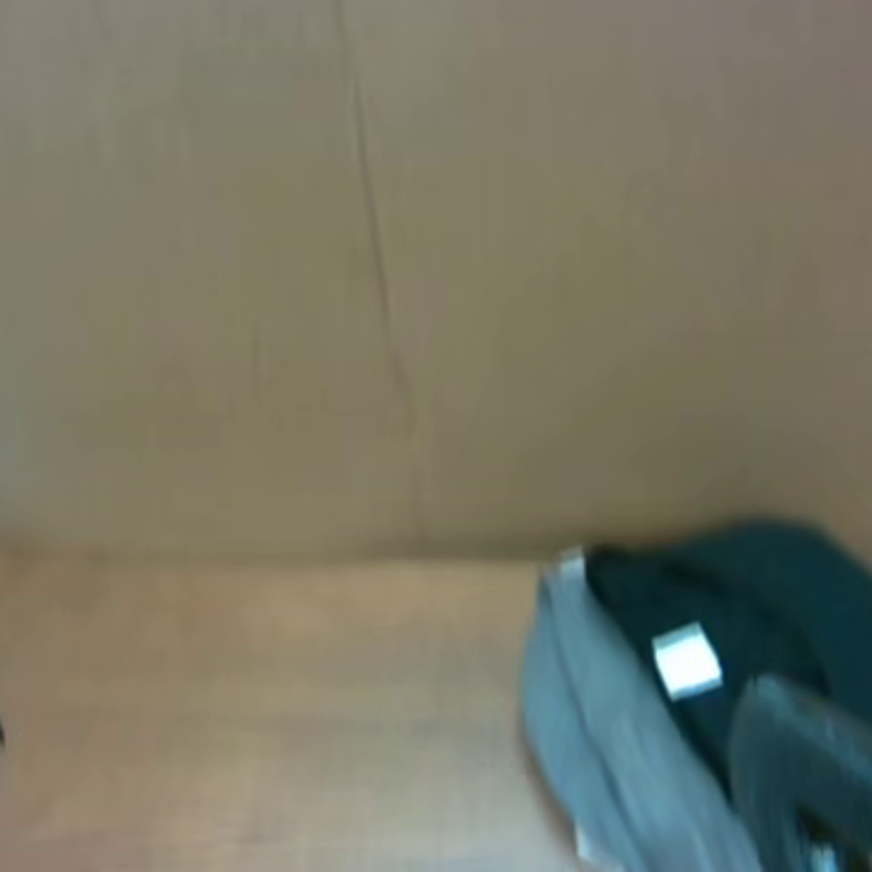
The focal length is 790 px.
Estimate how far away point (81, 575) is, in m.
0.780
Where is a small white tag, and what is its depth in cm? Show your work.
Position in the image: (686, 655)
Endpoints: (676, 631), (696, 691)
Size in the image = sqrt((696 - 676)**2 + (691 - 631)**2) = 63 px
Real size ~ 3.7 cm
Depth = focal length * real size / size in the image = 790 * 3.7 / 63 = 46.4 cm
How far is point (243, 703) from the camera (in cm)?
64.7
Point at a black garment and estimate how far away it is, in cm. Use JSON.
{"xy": [798, 616], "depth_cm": 49.0}
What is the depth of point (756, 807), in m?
0.089
